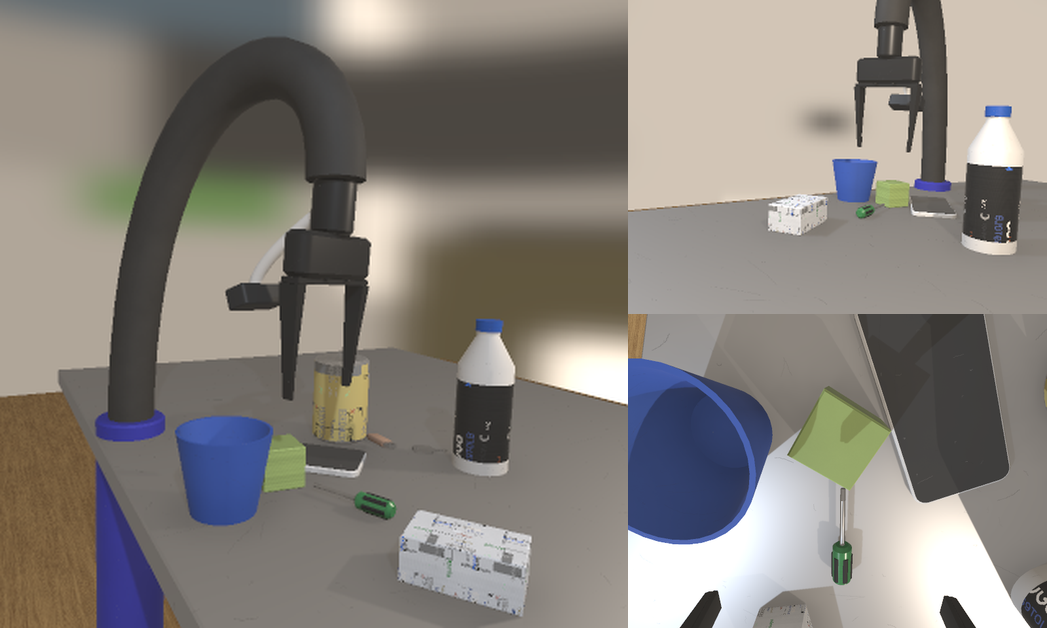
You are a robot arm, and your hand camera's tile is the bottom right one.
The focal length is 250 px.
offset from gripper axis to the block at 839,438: 4 millimeters to the right and 52 millimeters up
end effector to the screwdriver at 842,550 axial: 91 millimeters
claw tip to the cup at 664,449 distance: 145 millimeters
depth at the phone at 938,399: 167 millimeters
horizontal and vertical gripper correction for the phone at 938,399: 72 millimeters to the right and 70 millimeters up
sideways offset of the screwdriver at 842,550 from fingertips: 8 millimeters to the right
